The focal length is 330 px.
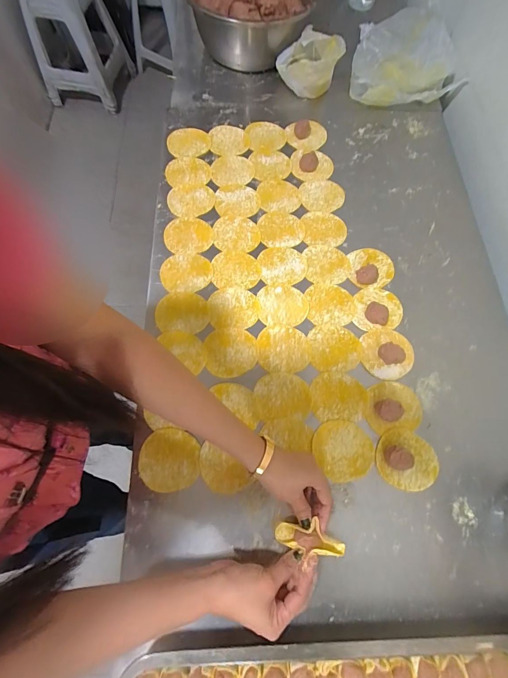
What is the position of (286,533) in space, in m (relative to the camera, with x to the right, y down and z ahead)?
(0.040, 0.242, 0.425)

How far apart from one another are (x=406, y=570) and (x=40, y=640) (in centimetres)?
40.8

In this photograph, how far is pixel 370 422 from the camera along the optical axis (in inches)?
19.31

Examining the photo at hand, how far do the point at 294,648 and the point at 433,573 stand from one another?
20.2 cm

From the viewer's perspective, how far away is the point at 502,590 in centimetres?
44.1

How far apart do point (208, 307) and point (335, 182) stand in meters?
0.360

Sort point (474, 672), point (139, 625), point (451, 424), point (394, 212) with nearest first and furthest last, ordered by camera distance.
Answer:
1. point (139, 625)
2. point (474, 672)
3. point (451, 424)
4. point (394, 212)

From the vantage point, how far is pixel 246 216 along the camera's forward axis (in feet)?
1.951

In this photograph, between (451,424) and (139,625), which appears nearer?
(139,625)

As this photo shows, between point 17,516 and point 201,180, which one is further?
point 201,180

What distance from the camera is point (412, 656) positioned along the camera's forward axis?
1.260ft

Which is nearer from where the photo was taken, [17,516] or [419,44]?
[17,516]

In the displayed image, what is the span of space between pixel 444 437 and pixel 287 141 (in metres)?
0.612

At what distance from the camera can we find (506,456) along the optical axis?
49.4cm

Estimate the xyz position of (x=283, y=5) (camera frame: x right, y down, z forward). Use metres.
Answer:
(0.066, -0.753, 0.692)

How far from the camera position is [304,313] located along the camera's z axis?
54.1 cm

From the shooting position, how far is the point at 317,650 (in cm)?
37.1

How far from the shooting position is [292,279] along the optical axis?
0.561 meters

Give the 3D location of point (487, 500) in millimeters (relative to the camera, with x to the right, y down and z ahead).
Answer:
(327, 223, 473)

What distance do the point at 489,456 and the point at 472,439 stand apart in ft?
0.104

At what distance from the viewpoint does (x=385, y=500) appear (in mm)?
464

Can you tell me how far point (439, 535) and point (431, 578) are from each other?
0.050 meters

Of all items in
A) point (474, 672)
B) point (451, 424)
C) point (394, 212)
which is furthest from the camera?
point (394, 212)
